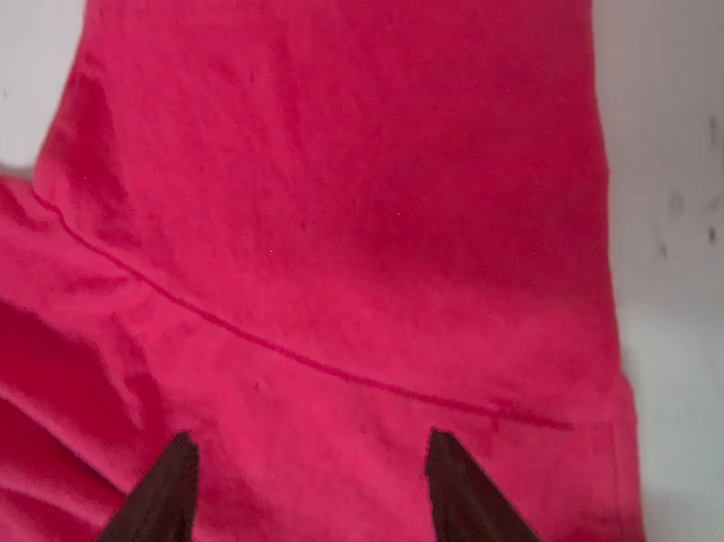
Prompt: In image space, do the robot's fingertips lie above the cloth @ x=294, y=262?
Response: no

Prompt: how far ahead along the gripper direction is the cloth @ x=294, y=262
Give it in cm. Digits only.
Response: 7.6

